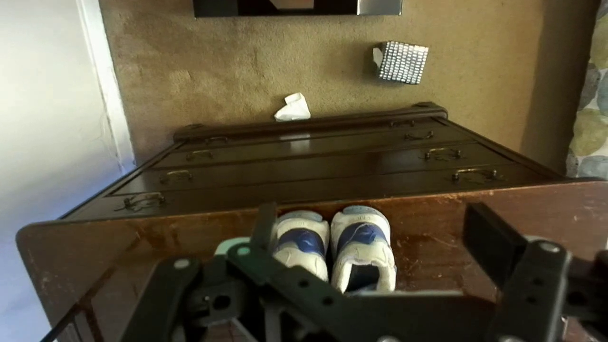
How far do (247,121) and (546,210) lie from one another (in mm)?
891

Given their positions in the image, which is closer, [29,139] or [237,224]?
[237,224]

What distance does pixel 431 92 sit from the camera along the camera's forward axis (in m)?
1.12

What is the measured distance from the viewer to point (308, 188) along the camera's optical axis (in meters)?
0.60

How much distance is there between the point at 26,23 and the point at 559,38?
1438 mm

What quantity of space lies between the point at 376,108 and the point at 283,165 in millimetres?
528

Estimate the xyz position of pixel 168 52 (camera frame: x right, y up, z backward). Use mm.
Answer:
(-433, 380, -1105)

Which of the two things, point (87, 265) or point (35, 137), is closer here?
point (87, 265)

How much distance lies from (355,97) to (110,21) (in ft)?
2.62

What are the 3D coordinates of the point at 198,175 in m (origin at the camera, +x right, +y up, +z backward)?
(-0.226, -0.007, -0.737)

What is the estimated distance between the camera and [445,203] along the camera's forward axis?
50.6cm

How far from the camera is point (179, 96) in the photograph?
3.787ft

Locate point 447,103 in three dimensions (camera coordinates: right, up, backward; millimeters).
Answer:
(463, 226, -1135)

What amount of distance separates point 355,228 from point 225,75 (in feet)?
2.73

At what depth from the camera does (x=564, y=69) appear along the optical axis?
1.08 metres

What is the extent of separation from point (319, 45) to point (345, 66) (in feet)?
0.34

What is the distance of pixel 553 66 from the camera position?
1.08 metres

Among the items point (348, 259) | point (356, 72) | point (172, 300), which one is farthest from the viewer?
point (356, 72)

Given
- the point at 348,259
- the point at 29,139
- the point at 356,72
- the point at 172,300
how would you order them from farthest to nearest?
1. the point at 356,72
2. the point at 29,139
3. the point at 348,259
4. the point at 172,300

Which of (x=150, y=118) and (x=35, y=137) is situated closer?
(x=35, y=137)

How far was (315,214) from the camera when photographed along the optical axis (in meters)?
0.50

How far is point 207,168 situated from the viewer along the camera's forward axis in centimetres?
77.9

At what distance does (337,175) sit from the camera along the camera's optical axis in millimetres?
654
